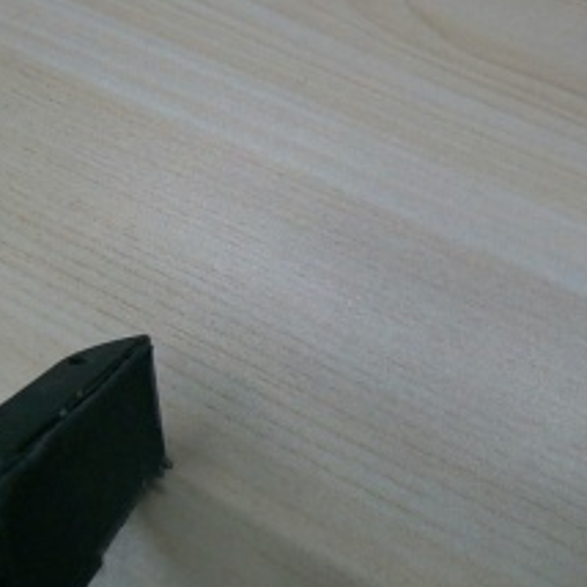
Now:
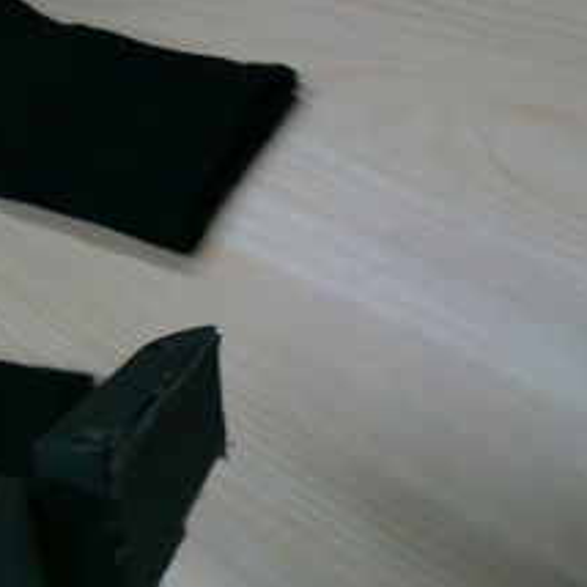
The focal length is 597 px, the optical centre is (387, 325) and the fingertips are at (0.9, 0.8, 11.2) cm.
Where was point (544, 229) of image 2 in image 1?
[477, 83]
